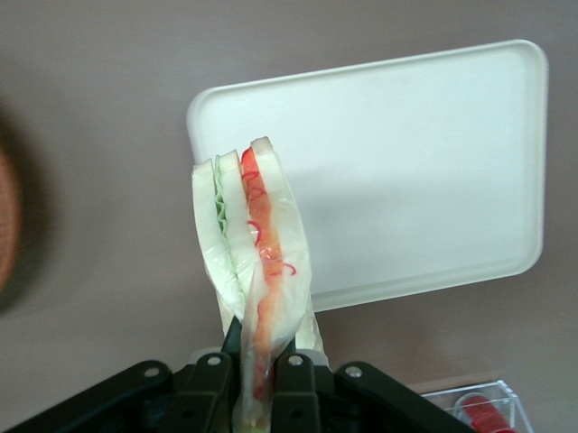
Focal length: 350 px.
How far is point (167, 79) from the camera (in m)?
0.353
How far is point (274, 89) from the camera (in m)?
0.361
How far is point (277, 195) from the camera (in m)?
0.160
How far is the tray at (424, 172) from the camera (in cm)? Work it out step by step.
Actual size ≈ 27.0 cm
Edge pixels: (362, 64), (399, 296)
Size in the image = √((399 - 362)² + (296 - 64)²) = 235 px
Distance from the camera = focal length · actual size / size in the image = 350 · 27.0 / 235 = 40.2 cm
